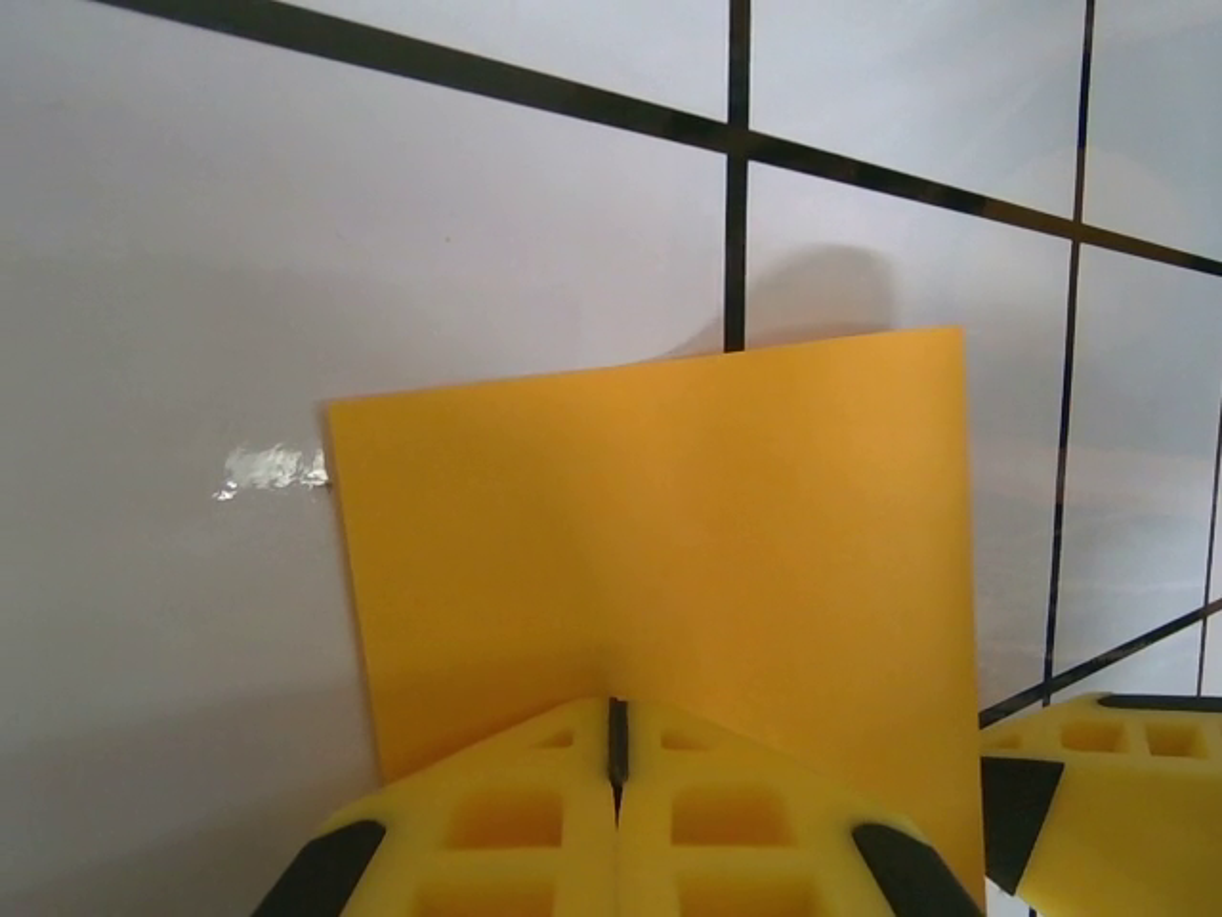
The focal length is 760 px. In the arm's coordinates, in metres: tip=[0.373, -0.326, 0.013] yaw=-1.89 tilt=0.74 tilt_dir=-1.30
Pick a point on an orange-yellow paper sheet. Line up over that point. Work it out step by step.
Orange-yellow paper sheet: pixel (728, 539)
Going straight down, the gripper lands at: (603, 729)
Offset right in the picture ≈ 0.015 m
Offset up in the picture ≈ 0.024 m
Picture right, in the arm's axes = (cos(yaw), sin(yaw)) = (cos(-1.89), sin(-1.89)) = (-0.314, -0.949)
Picture up, in the arm's axes = (-sin(yaw), cos(yaw)) = (0.949, -0.314)
Move = offset right × picture right + offset up × picture up = 0.015 × (-0.314, -0.949) + 0.024 × (0.949, -0.314) = (0.018, -0.022) m
Target = tip + move = (0.373, -0.326) + (0.018, -0.022) = (0.391, -0.348) m
Length of the move = √(0.018² + (-0.022)²) = 0.028 m
Lined up to begin with (within 0.02 m)? 0.028 ≥ 0.02, so no
